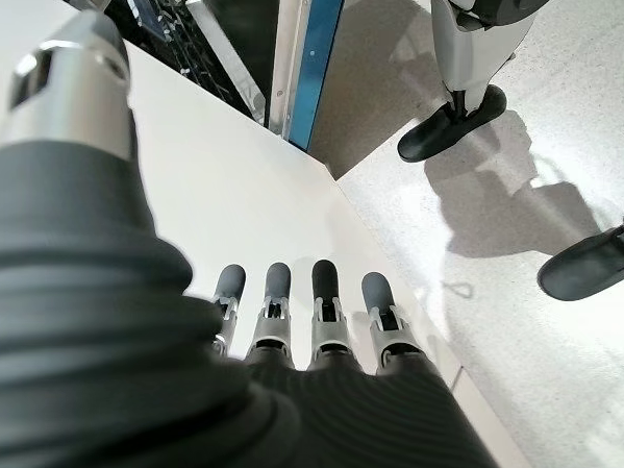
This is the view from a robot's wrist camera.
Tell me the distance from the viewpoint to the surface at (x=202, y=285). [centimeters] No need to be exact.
Roughly 19 cm from the viewpoint.
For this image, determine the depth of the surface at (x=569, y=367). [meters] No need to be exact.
Close to 0.49 m.
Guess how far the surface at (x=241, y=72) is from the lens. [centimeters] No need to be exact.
Depth: 56 cm.
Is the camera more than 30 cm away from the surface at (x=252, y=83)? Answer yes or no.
yes
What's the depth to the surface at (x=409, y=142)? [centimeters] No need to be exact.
I'd estimate 62 cm.
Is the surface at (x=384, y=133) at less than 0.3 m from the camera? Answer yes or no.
no
